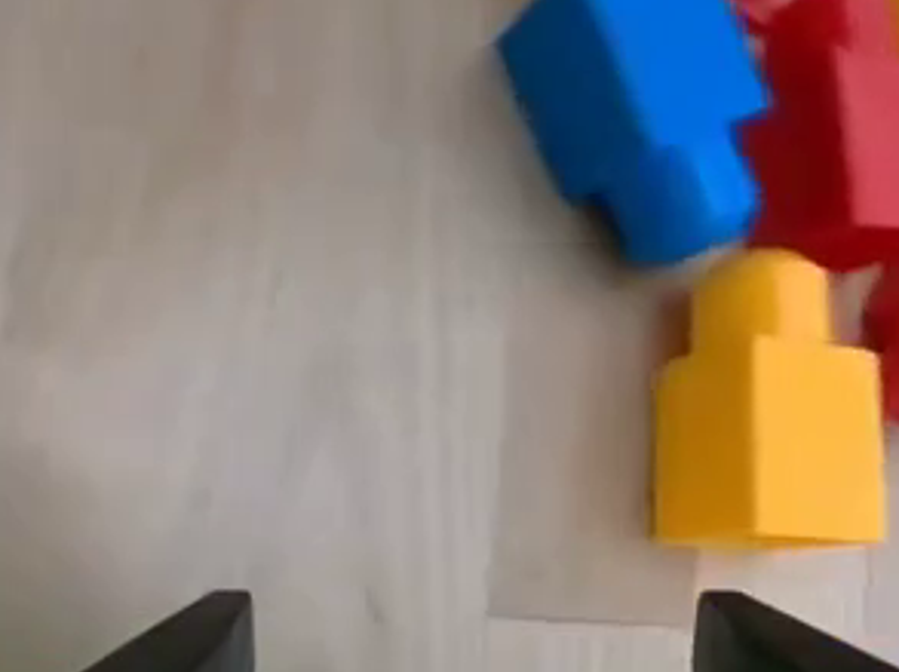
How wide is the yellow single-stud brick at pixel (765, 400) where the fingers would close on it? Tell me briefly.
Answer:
My estimate is 42 millimetres.
